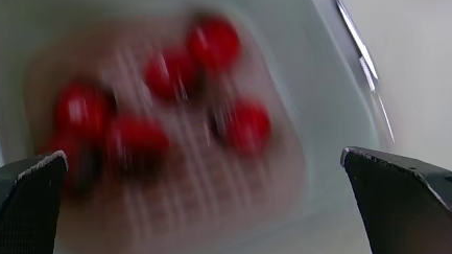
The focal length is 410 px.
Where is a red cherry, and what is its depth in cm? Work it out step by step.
Location: (214, 43)
Edge pixels: (196, 23), (234, 61)
Size in the image = √((234 - 196)² + (61 - 23)²) = 54 px
Actual size ≈ 2.8 cm
Depth = focal length × actual size / size in the image = 410 × 2.8 / 54 = 21.3 cm
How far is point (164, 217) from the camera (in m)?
0.194
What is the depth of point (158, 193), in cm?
19.8
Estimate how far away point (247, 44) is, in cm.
22.2
